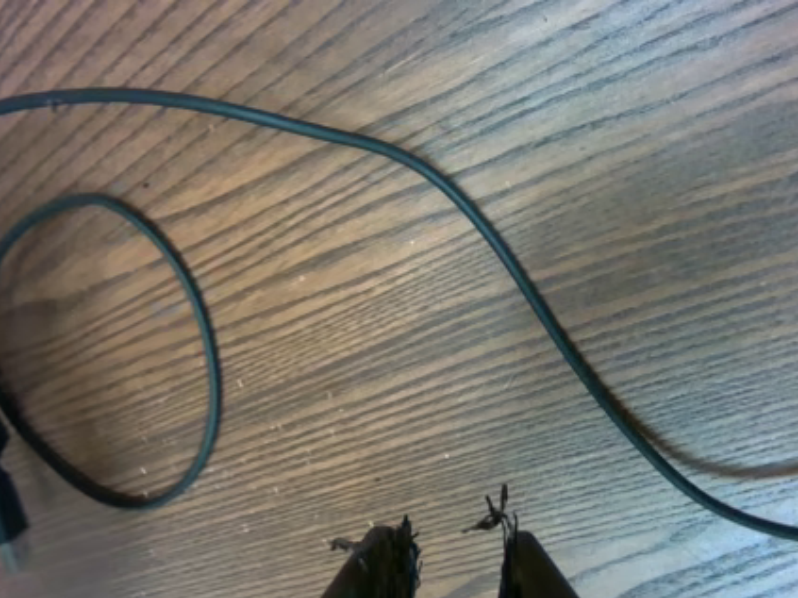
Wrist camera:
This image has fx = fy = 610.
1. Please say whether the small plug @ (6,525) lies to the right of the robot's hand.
Nope.
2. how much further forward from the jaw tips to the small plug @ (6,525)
The small plug @ (6,525): 12.9 centimetres.
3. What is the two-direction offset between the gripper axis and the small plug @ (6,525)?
It's 19.6 centimetres to the left and 11.0 centimetres down in the gripper's frame.
